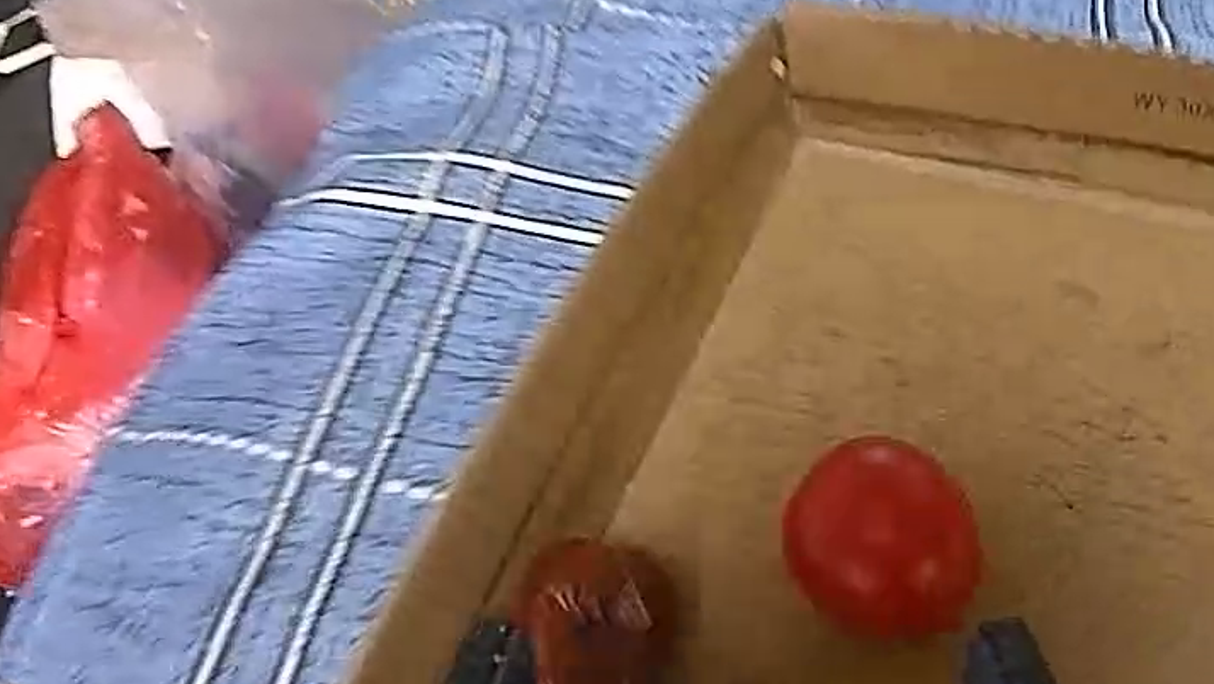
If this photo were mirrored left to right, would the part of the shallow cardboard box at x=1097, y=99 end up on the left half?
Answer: Yes.
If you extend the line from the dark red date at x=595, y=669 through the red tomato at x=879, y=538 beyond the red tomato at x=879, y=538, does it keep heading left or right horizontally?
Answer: Right.
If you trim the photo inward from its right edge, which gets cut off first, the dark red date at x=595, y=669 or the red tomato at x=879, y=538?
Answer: The red tomato.
